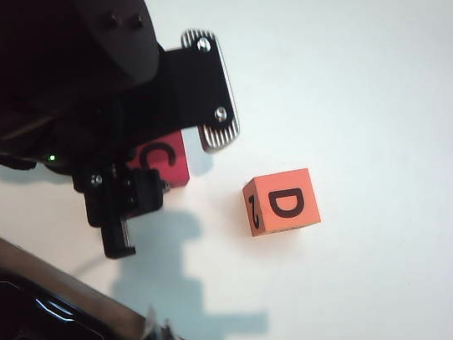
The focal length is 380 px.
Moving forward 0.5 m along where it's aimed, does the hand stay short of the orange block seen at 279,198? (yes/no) no
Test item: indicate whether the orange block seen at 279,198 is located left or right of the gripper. right
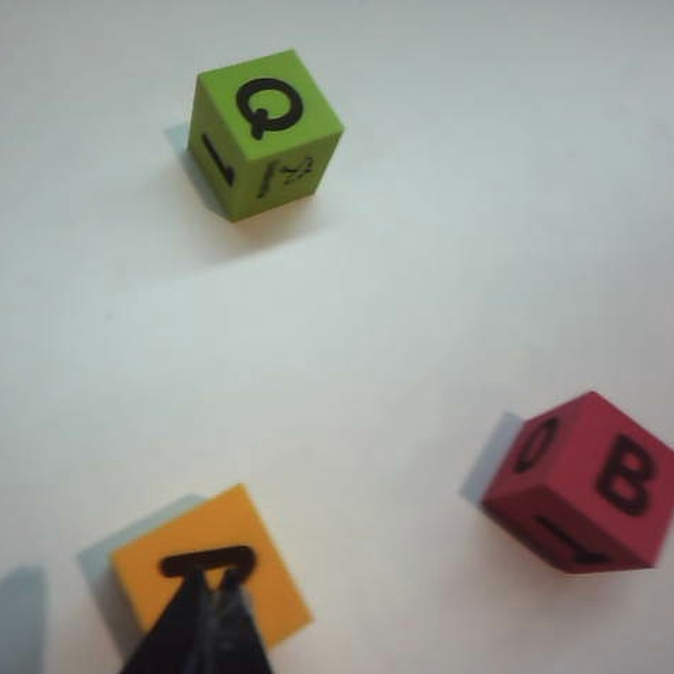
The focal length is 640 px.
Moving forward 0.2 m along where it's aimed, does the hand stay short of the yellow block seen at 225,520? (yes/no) no
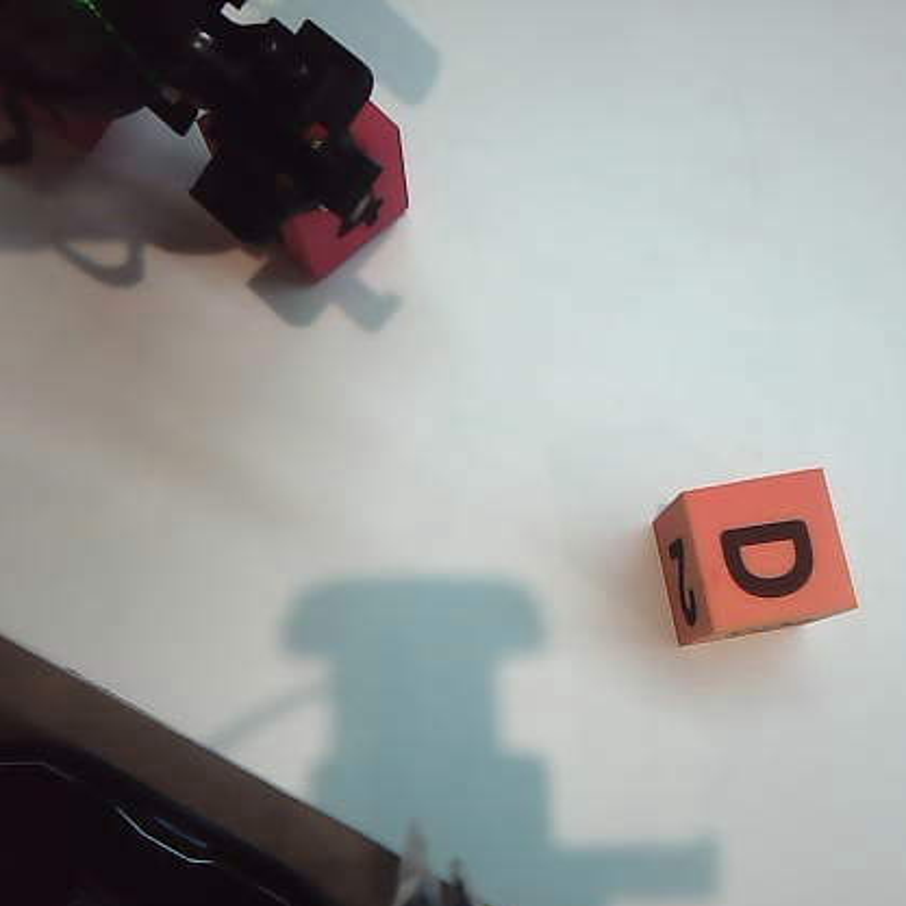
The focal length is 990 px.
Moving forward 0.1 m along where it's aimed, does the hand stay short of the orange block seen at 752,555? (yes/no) yes
